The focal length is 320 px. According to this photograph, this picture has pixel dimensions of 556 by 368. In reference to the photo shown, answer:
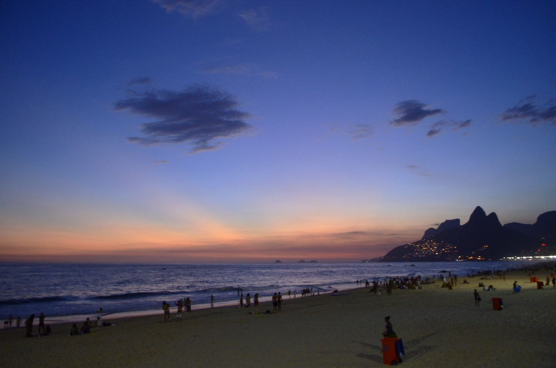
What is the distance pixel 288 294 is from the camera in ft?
150

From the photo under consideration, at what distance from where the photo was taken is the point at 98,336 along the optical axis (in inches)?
722

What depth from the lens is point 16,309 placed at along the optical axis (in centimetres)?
3512

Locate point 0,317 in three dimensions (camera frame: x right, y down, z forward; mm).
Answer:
(-25526, 12264, 29828)

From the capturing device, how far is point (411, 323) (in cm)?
1741

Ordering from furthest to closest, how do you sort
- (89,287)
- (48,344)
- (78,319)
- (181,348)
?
(89,287) → (78,319) → (48,344) → (181,348)

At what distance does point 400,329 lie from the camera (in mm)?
15828

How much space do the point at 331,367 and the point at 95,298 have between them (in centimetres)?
4557

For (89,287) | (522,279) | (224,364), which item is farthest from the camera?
(89,287)

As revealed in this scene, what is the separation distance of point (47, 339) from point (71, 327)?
14.9ft

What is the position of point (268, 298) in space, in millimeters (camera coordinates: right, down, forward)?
(-1277, 15066, 42500)

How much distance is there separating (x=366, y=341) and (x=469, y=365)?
455 cm

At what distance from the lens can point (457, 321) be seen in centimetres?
1709

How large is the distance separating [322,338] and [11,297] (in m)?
51.8

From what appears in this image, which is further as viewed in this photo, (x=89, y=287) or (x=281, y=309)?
(x=89, y=287)

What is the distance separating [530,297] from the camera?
2392 centimetres

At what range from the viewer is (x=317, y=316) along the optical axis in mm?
22469

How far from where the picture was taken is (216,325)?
2038cm

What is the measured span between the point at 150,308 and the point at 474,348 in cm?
3181

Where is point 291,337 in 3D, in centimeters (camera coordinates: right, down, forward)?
(63, 736, 1552)

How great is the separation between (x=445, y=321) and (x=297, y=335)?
26.9 feet

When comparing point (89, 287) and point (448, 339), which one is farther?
point (89, 287)

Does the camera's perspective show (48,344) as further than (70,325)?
No
